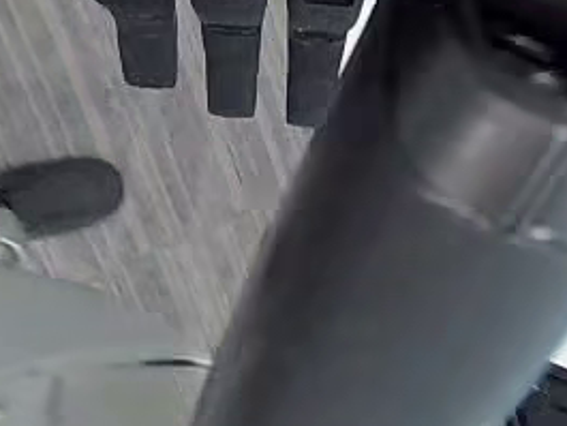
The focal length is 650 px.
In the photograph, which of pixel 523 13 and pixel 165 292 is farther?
pixel 165 292

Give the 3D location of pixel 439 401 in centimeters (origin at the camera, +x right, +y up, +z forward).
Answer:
(1.6, -1.9, 6.8)

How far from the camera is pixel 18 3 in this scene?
639 millimetres

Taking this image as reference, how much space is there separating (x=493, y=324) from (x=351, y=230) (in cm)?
1.6

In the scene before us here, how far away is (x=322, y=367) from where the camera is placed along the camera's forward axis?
0.07 m

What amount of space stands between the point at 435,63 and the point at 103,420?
0.12m

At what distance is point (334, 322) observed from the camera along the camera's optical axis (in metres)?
0.07

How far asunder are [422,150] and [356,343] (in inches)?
0.89

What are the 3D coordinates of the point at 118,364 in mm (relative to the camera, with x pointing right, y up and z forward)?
(-39, -36, 167)

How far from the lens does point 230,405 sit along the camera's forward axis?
0.08 metres

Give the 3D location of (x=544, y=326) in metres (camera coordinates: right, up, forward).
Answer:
(0.025, -0.011, 0.063)

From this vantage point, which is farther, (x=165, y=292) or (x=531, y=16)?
(x=165, y=292)

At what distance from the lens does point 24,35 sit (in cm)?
64.7

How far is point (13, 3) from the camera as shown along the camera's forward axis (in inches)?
25.09

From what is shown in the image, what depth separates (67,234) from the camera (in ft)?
2.30

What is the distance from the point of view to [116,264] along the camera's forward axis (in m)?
0.73

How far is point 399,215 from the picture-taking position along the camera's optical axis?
0.06m

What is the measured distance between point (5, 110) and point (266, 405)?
648 mm
